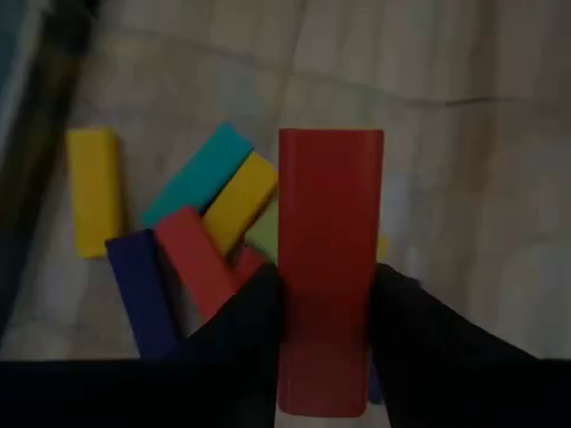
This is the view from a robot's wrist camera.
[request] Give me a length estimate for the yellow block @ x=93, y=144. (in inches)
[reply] 3 in
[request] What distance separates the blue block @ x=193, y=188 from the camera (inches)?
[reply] 9 in
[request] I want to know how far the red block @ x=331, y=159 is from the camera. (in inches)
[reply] 3 in
